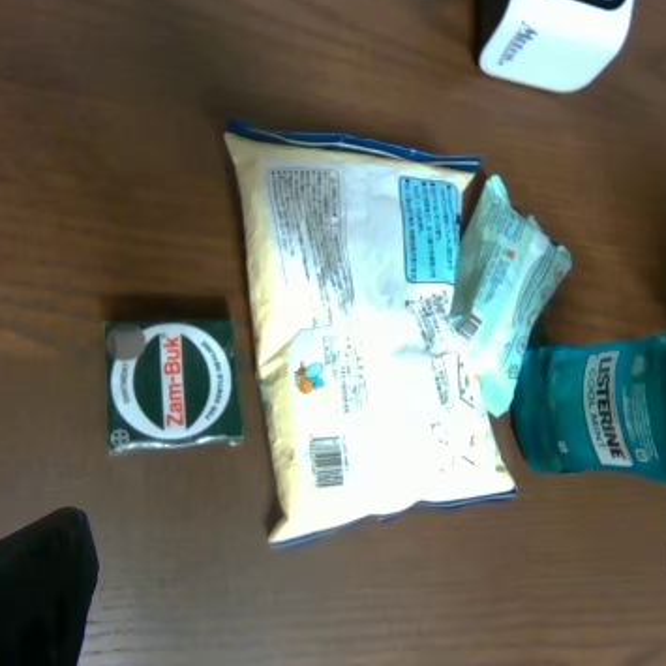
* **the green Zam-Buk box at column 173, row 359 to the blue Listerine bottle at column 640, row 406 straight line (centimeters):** 22.4
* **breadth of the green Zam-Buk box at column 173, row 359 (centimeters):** 5.8
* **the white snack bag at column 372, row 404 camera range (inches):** 12.1
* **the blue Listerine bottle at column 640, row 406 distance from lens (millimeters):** 289
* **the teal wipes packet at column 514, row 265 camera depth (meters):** 0.361
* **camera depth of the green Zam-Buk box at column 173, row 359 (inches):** 11.5
